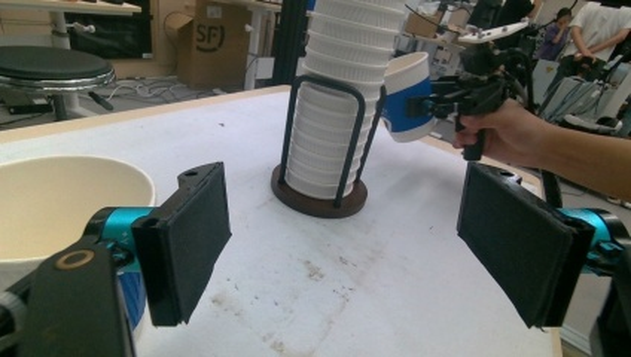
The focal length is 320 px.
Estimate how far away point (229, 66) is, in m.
2.595
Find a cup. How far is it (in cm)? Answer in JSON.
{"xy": [408, 85], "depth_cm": 38.0}
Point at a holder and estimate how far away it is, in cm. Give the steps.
Location: (340, 207)
Edges: (314, 214), (339, 81)
Size in pixels = sqrt((339 - 314)^2 + (214 - 81)^2) = 135 px
Actual size ≈ 12.7 cm
Depth = focal length * actual size / size in pixels = 320 * 12.7 / 135 = 30.1 cm
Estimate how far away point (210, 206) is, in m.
0.090
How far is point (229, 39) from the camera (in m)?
2.488
